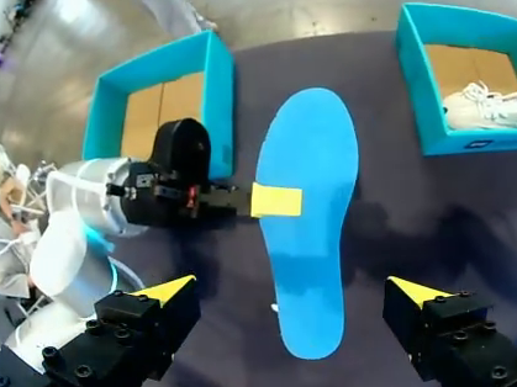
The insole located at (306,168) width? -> ~0.070m
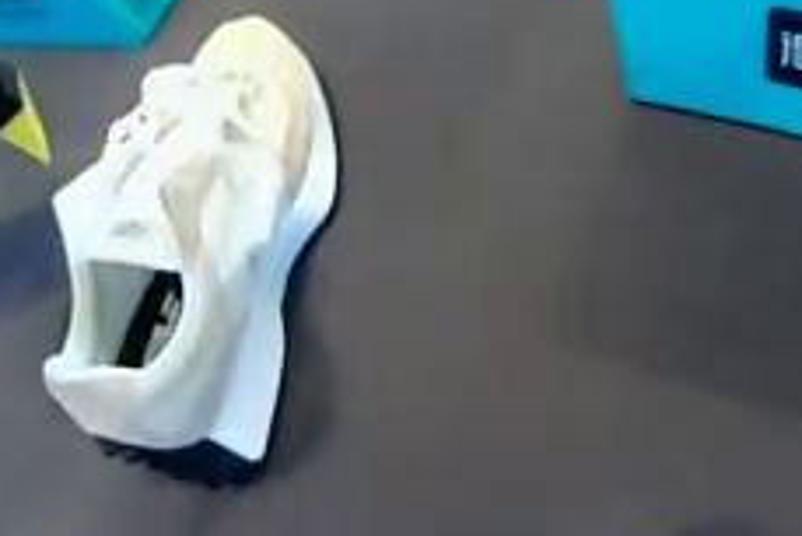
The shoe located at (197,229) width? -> ~0.142m
